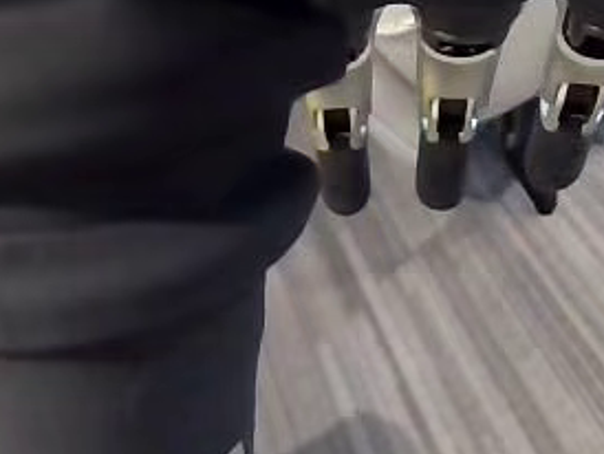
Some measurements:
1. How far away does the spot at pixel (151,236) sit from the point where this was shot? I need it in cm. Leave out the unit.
4.7
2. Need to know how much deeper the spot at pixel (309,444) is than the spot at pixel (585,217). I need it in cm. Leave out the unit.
12.4
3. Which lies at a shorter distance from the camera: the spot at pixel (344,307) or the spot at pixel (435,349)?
spot at pixel (435,349)
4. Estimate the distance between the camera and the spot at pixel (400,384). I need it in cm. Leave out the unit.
80.3
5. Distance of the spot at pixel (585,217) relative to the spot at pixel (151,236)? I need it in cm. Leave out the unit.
76.2
